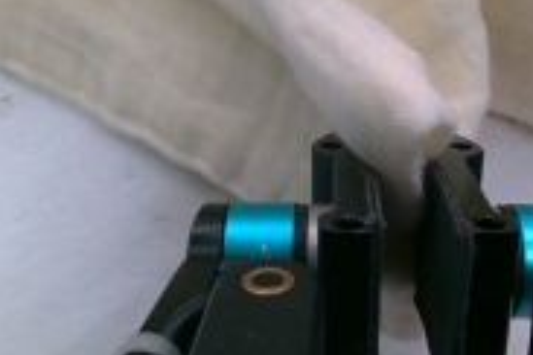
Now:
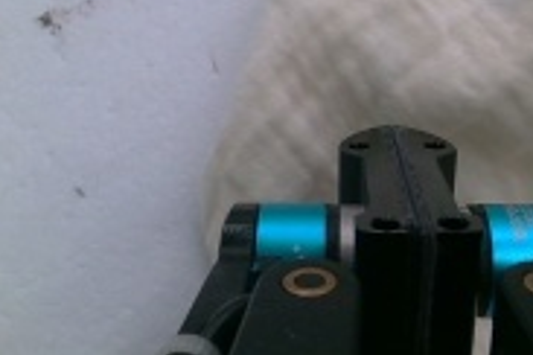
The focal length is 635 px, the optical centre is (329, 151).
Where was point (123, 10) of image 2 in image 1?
[42, 108]
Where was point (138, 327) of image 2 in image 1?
out of view
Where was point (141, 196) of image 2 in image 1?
[42, 316]
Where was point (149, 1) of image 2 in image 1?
[70, 98]
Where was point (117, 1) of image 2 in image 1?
[37, 98]
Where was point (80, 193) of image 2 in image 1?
out of view
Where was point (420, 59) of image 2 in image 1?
hidden
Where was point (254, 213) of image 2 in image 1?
on the gripper
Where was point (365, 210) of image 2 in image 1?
on the gripper
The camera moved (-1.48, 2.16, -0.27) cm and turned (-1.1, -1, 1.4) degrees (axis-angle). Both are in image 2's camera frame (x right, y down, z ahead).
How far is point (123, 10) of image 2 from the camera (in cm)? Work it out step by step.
In image 1: (42, 108)
Lens distortion: small
Without the rotation = (42, 108) rotated by (1.1, 1, -1.4) degrees = (54, 103)
Parallax in y = 103 - 10 = 93 px
Pixels from centre = 103 - 151 = -48 px
Depth = (focal length * move down - pixels from centre * move ahead) / parallax = (635 * 2.16 - (-48) * (-0.27)) / 93 = (1371.6 - 12.96) / 93 = 1358.64 / 93 = 14.6 cm
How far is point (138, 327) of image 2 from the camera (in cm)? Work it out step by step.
In image 1: out of view, so can't triangulate
Depth ~ 11.3 cm
